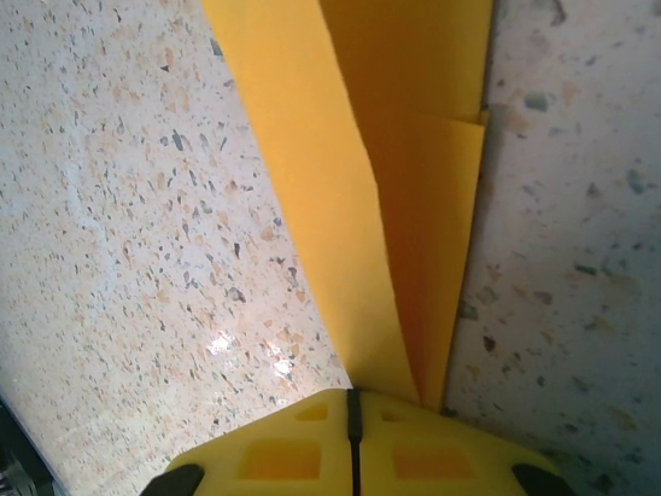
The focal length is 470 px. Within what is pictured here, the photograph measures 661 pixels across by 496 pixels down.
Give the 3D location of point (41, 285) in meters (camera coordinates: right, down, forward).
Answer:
(-0.129, 0.017, 0.216)

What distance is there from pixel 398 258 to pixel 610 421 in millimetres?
37

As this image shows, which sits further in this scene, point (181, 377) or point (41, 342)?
point (41, 342)

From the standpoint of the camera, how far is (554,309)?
63 millimetres

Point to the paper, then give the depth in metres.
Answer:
(361, 89), 0.068 metres

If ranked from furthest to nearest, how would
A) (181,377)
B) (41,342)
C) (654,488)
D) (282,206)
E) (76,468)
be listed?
(76,468)
(41,342)
(181,377)
(282,206)
(654,488)

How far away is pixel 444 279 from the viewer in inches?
2.78

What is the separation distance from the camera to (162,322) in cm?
14.4

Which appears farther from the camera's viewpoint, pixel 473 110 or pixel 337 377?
pixel 337 377

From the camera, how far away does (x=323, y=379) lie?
10.0 centimetres

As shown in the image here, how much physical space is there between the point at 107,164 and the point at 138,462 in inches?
5.00

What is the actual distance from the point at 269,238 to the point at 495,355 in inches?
1.98

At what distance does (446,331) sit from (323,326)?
2.9 centimetres

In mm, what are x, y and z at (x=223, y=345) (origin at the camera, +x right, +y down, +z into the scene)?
(-27, 25, 124)

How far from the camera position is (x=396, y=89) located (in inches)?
2.54

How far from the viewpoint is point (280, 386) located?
0.112 m

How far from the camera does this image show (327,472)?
0.062m

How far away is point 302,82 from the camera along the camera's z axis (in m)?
0.075
